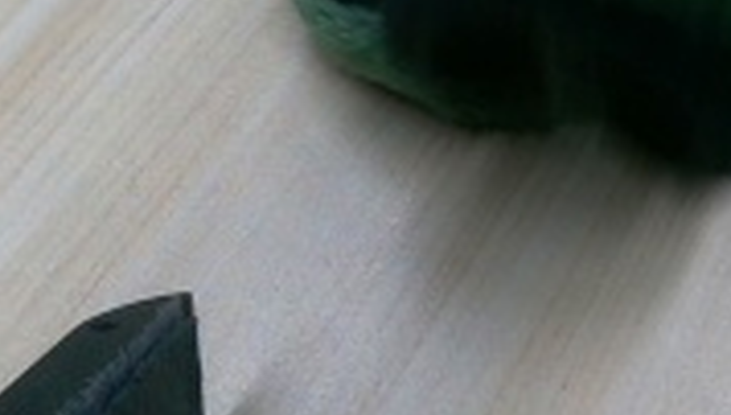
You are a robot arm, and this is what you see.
Q: need distance point (359,63) to point (10,371)
[cm]
A: 6.2 cm
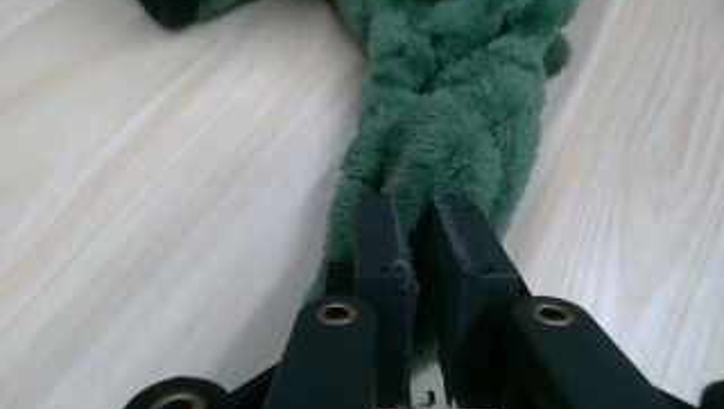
Q: need distance point (66,299) to point (159,111)
[cm]
A: 6.4 cm
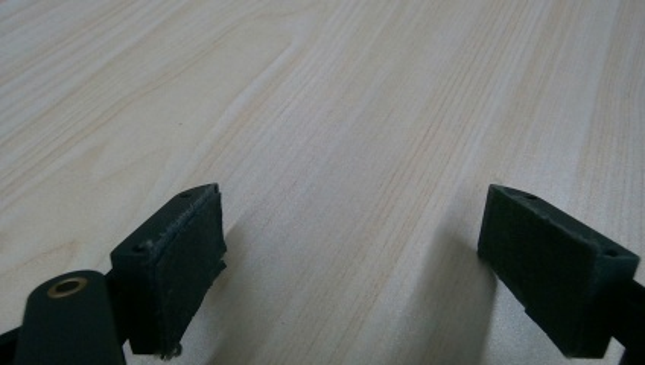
Q: need distance point (169,78) to point (513,183)
[cm]
A: 14.0 cm
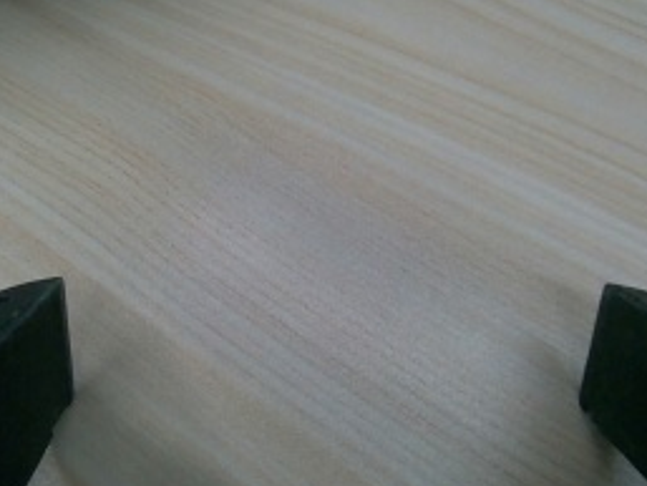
Q: need distance point (91,316) to point (638,446)
[cm]
A: 9.2 cm
